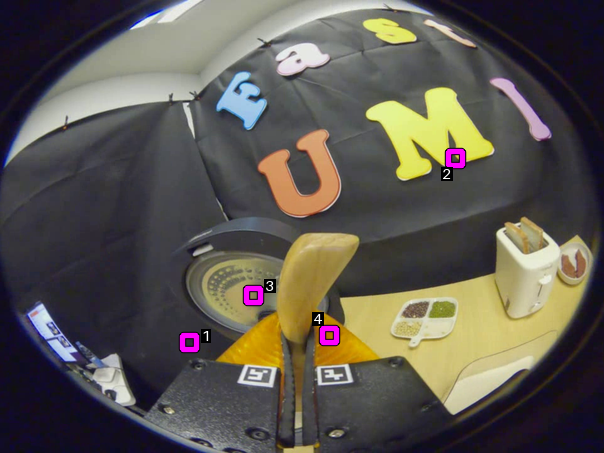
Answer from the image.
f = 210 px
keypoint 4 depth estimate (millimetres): 100
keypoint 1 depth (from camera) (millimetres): 607
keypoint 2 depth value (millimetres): 459
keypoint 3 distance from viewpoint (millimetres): 227
